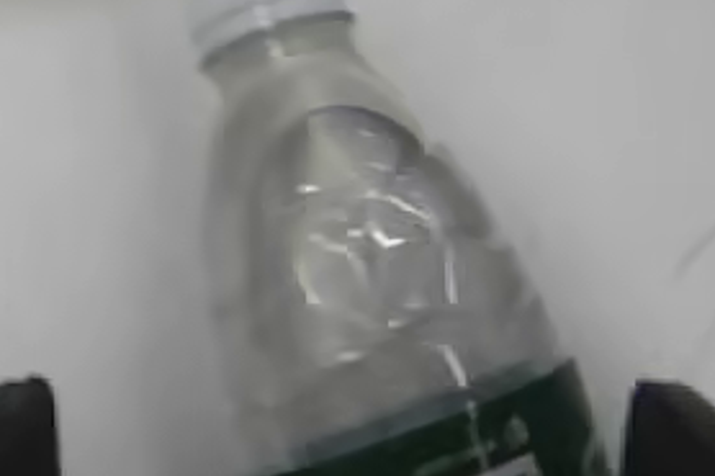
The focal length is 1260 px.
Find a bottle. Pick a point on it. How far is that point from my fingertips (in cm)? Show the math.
Where the fingertips would meet: at (329, 467), depth ≈ 12.0 cm
Bottle: at (423, 456), depth ≈ 21.4 cm
Forward = object depth - fingertip depth = 21.4 - 12.0 = 9.4 cm
Right of the fingertips ≈ 1.7 cm
Down from the fingertips ≈ 2.3 cm
Straight-line distance = sqrt(forward^2 + right^2 + down^2) = sqrt(9.4^2 + 1.7^2 + 2.3^2) = 9.8 cm
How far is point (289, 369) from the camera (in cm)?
23.0
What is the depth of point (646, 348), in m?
0.274
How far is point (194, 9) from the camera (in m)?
0.280
